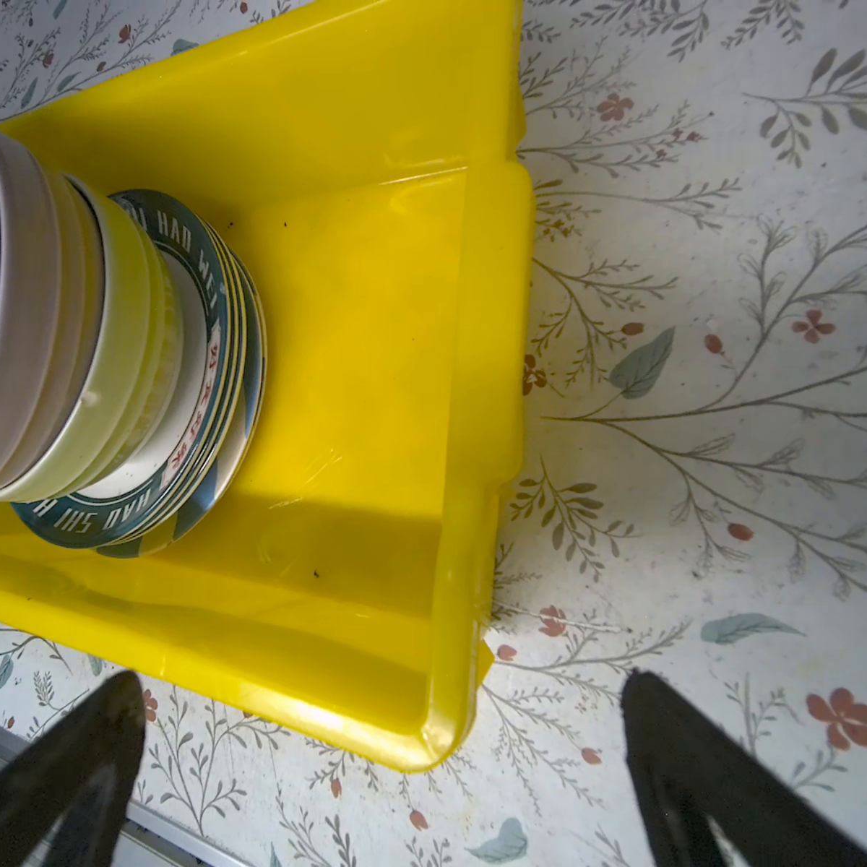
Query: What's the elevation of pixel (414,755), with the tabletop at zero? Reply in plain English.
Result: Relative to the tabletop, the height of pixel (414,755) is 96 mm.
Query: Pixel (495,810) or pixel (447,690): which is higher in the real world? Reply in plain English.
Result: Of pixel (495,810) and pixel (447,690), pixel (447,690) is higher.
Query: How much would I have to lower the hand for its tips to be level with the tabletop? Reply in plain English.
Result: The fingertips are 140 mm off the tabletop.
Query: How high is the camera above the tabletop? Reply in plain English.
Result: The camera is 231 mm above the tabletop.
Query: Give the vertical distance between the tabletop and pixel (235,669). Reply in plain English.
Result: Relative to the tabletop, the height of pixel (235,669) is 95 mm.
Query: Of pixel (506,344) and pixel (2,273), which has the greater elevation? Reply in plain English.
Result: The one that's higher is pixel (2,273).
